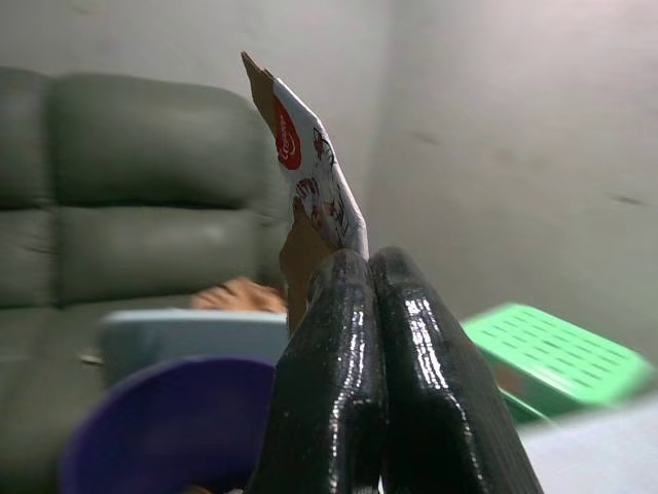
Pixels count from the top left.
Measured in 3D, the distance from the point at <540, 343> to the point at <587, 371> is 3.5 inches.
Along the camera's viewing axis, the point at <608, 261> is 33.7 inches out.
From the lens, the point at <569, 372> is about 26.4 inches away.
